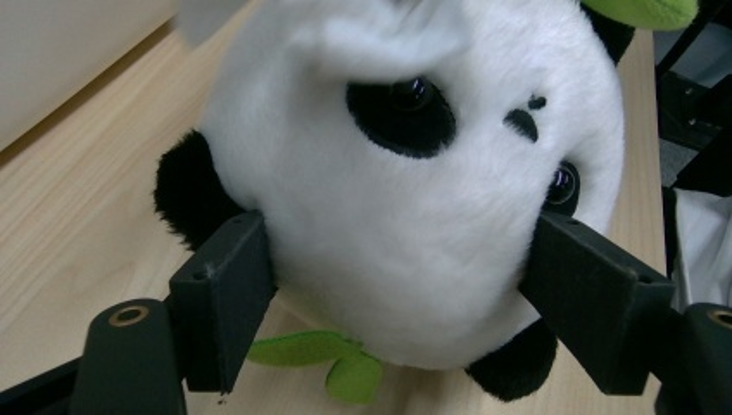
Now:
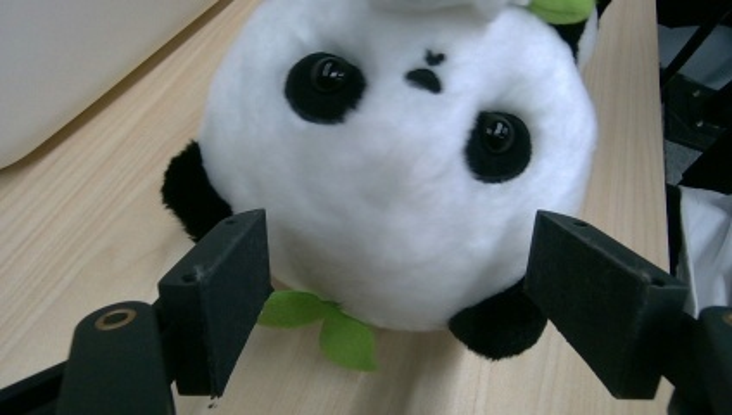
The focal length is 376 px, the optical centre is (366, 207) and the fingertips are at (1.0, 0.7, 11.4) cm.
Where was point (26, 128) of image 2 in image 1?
out of view
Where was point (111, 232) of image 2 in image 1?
[73, 249]
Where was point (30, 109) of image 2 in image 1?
out of view
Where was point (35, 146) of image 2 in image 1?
out of view
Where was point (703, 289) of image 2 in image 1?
[699, 297]
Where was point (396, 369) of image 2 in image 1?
[390, 396]
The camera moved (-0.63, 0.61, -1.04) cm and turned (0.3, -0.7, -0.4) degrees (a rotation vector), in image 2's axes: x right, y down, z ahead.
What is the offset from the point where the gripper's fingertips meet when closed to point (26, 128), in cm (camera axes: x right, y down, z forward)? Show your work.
In image 1: out of view, so can't triangulate
Depth by eye ≈ 16.9 cm
Right of the camera = (x − centre x) × depth / focal length = (26 − 366) × 16.9 / 376 = -15.3 cm
Down from the camera = (y − centre y) × depth / focal length = (128 − 207) × 16.9 / 376 = -3.6 cm
Offset = (right, down, depth) − fingertips = (-15.3, -3.6, 16.9) − (1.0, 0.7, 11.4) = (-16.3, -4.3, 5.5) cm
Would the fingertips close on that exact spot? no
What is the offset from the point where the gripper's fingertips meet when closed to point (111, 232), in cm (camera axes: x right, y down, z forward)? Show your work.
In image 1: (73, 249)
Lens distortion: small
With the camera's turn undone = (73, 249) rotated by (-0.3, 0.7, 0.4) degrees = (80, 249)
Parallax in x = 80 − 111 = -31 px
Pixels from centre = 80 − 366 = -286 px
Depth = (focal length × move right − pixels from centre × move ahead) / parallax = (376 × (-0.63) − (-286) × (-1.04)) / (-31) = (-236.88 − 297.44) / (-31) = -534.32 / (-31) = 17.2 cm
Right of the camera = (x − centre x) × depth / focal length = (111 − 366) × 17.2 / 376 = -11.7 cm
Down from the camera = (y − centre y) × depth / focal length = (232 − 207) × 17.2 / 376 = 1.1 cm
Offset = (right, down, depth) − fingertips = (-11.7, 1.1, 17.2) − (1.0, 0.7, 11.4) = (-12.7, 0.4, 5.8) cm
Would the fingertips close on that exact spot? no
